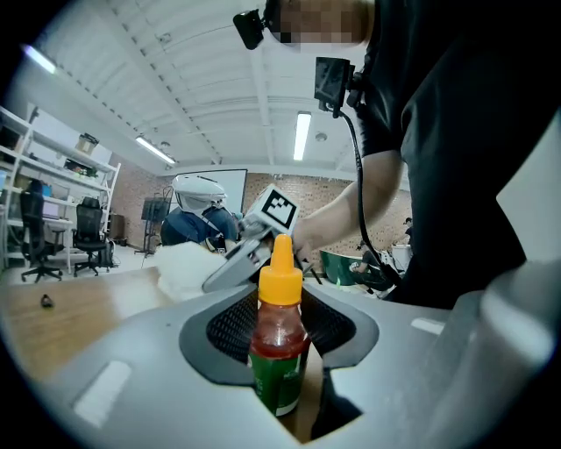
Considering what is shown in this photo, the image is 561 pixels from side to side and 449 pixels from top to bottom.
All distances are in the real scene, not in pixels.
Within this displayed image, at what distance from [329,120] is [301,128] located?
722mm

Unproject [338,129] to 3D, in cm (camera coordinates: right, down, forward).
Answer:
(111.8, -178.1, 210.6)

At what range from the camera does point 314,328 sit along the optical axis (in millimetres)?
81

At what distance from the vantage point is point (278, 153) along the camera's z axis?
3.111 meters

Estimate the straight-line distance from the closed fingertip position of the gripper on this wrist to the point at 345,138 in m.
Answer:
3.138

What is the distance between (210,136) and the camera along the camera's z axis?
243.9cm

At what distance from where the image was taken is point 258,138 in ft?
8.393

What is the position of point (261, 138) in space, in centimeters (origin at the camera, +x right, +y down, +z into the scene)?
(-40.2, -182.2, 256.5)

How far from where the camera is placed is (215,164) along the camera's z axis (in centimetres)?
336.2

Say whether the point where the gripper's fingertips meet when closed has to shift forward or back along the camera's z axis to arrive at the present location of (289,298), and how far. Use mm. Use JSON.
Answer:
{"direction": "back", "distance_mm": 27}

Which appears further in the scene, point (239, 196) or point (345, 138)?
point (345, 138)

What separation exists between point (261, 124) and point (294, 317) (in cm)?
287.3

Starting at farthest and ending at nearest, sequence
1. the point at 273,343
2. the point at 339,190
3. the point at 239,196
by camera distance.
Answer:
the point at 339,190 → the point at 239,196 → the point at 273,343

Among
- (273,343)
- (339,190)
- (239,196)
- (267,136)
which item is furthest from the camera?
(339,190)

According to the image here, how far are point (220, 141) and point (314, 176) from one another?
247.6 centimetres

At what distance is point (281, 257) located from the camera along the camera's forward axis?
8.7 centimetres

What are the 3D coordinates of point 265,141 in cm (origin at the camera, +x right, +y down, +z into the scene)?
(-33.6, -179.7, 266.8)

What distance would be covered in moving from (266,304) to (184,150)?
4.239 meters

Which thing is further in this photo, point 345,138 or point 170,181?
point 170,181

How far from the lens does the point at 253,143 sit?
273.8 cm

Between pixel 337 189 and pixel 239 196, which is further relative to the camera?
pixel 337 189

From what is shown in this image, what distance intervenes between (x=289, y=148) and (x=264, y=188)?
114.5 cm

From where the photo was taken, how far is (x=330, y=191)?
3.259 meters

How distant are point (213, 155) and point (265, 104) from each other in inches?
81.00

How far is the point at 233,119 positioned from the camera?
80.09 inches

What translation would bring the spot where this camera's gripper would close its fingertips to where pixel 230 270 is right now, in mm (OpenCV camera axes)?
(-71, 7, 44)

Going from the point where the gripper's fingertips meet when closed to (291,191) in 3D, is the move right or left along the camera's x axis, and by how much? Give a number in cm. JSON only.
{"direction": "right", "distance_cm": 27.2}
